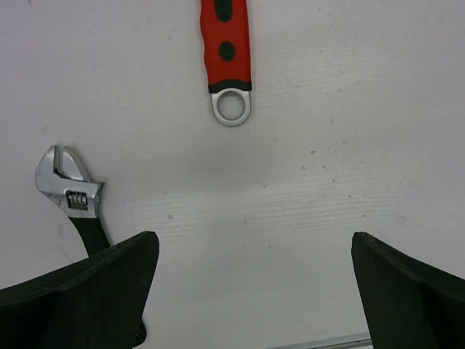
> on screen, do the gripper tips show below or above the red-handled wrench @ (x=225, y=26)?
below
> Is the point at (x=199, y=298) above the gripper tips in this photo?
no
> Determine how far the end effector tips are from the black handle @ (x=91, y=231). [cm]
approximately 18.5 centimeters
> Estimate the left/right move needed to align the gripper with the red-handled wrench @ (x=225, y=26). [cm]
2.4 centimeters to the left
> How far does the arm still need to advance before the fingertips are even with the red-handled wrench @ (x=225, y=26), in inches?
approximately 6.5 inches
